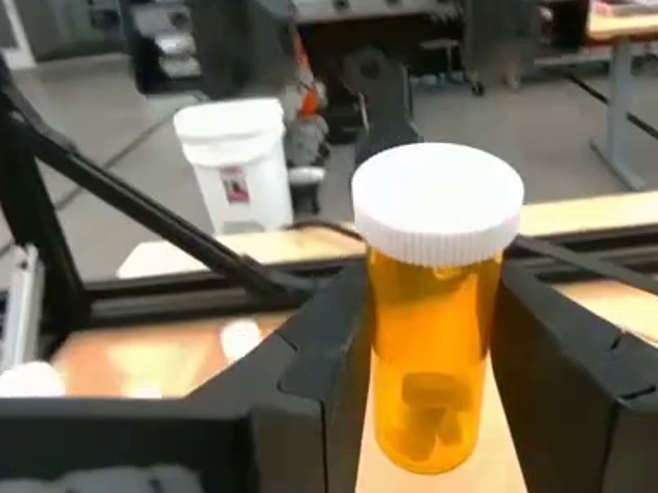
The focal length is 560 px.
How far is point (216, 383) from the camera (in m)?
0.06
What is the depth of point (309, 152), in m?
2.92
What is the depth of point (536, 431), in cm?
7.8
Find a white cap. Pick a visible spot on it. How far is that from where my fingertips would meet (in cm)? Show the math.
Where the fingertips would meet: pixel (424, 282), depth ≈ 10.9 cm
White cap: pixel (440, 192), depth ≈ 8.5 cm
Forward = object depth − fingertip depth = 8.5 − 10.9 = -2.4 cm
Right of the fingertips ≈ 0.0 cm
Down from the fingertips ≈ -1.8 cm
Total distance = √(forward² + right² + down²) = √((-2.4)² + 0.0² + (-1.8)²) = 3.0 cm
